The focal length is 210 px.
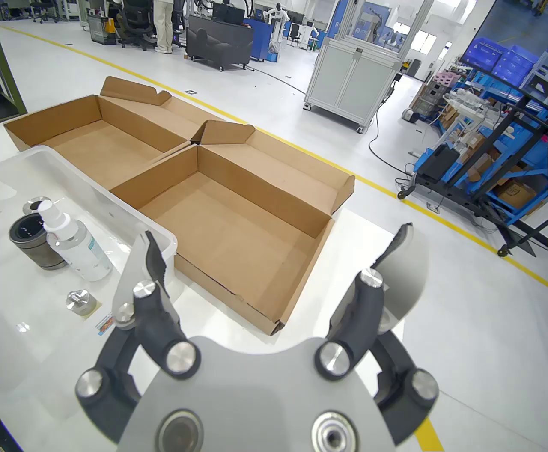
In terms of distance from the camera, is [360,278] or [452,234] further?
[452,234]

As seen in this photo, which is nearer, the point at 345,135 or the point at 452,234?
the point at 452,234

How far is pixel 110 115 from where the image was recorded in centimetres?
49.8

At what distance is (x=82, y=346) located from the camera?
0.230 m

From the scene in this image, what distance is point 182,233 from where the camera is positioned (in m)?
0.360

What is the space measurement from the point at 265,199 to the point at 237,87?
2.693 meters

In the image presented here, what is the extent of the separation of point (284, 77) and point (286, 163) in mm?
3539

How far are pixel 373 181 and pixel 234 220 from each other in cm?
168.5

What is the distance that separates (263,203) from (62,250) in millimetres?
315

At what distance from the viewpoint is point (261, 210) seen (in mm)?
435

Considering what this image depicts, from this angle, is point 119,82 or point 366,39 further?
point 366,39

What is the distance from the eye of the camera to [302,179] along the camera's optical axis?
1.641 ft

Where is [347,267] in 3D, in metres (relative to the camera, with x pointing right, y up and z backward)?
(0.152, -0.093, -0.387)

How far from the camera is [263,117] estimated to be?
2.101m

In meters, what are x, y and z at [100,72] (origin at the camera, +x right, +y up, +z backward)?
(-1.822, 1.607, -2.084)

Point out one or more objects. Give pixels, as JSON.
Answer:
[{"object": "bearing", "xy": [36, 241]}]

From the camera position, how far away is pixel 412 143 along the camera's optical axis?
2.578 metres

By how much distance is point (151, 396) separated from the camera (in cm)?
4.9
